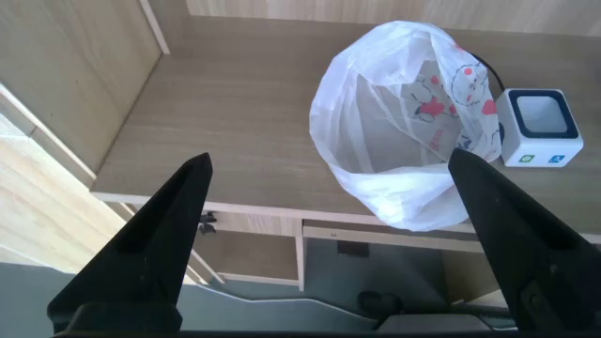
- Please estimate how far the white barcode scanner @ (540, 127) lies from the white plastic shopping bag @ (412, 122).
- approx. 18.0 cm
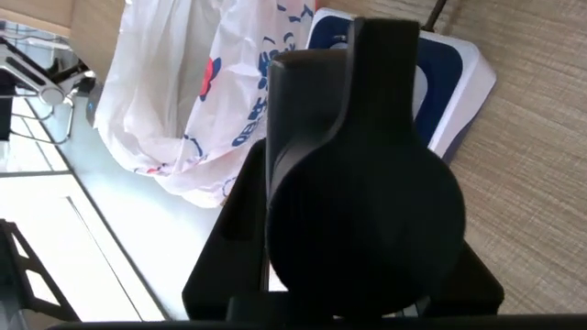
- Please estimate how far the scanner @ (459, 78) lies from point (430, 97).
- approx. 1.4 cm
